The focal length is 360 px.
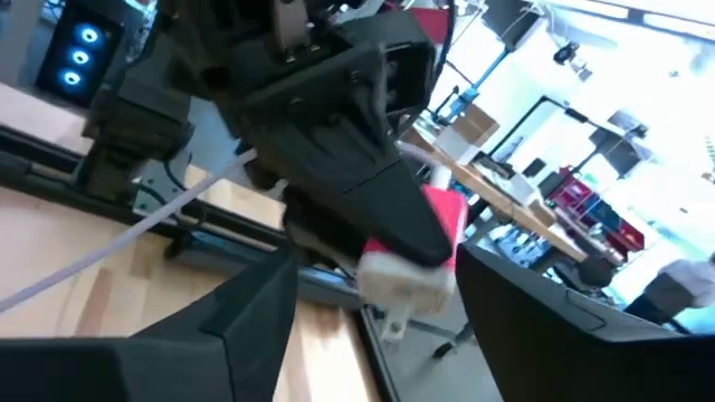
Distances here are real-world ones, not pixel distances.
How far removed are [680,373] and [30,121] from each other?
23.70 inches

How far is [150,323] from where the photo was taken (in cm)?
34.3

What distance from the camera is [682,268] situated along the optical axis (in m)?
2.955

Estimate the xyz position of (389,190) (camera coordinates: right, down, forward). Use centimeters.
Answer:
(1.1, -0.3, 12.1)

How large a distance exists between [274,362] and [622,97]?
5.181 m

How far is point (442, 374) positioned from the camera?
6.668 feet

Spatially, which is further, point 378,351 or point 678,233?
point 678,233

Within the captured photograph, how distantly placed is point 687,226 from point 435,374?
11.698 ft

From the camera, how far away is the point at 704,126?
3.578 m

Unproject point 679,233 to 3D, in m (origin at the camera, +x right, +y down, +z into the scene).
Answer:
(3.424, 0.365, 3.799)

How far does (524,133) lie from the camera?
398.0 centimetres

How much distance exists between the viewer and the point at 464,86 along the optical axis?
3974 millimetres

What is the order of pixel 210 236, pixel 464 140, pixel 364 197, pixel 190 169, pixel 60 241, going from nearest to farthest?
pixel 364 197, pixel 60 241, pixel 210 236, pixel 190 169, pixel 464 140

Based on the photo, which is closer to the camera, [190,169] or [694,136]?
[190,169]

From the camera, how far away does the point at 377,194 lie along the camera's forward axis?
0.394ft

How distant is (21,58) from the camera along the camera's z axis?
1.685 meters

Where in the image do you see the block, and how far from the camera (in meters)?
(407,285), 0.117 meters

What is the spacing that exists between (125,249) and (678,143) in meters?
4.999
